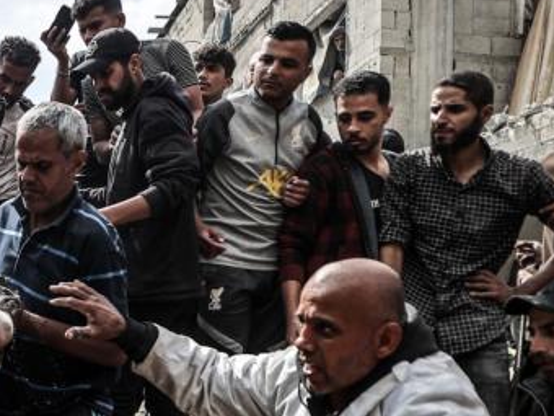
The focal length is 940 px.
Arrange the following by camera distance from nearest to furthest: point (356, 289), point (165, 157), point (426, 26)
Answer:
point (356, 289) < point (165, 157) < point (426, 26)

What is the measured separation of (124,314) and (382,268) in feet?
3.62

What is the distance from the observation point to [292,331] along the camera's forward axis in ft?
13.5

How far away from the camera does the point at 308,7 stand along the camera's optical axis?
16.8 meters

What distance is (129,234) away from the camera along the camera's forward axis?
13.8ft

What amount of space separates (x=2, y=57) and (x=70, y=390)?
2489mm

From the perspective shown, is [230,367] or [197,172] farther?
[197,172]

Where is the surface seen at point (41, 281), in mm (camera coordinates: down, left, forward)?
(280, 896, 3489)

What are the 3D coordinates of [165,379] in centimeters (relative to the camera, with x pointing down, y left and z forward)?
(60, 39, 326)

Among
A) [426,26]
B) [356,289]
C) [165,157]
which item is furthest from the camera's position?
[426,26]

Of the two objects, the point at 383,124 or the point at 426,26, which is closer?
the point at 383,124

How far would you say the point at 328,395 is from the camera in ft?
9.40

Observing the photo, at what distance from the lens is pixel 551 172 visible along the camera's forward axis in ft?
17.1

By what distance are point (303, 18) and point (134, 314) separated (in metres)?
13.4

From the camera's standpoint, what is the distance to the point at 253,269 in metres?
4.54

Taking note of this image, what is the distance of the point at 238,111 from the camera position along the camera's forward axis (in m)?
4.72

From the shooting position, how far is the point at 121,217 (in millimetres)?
3972

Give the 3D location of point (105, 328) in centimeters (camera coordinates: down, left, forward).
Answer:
(42, 59, 318)

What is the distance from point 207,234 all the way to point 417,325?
5.78 ft

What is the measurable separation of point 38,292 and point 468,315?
73.6 inches

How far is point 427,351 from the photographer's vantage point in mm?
2851

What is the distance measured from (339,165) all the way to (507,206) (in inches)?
30.0

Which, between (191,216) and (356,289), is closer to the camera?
(356,289)
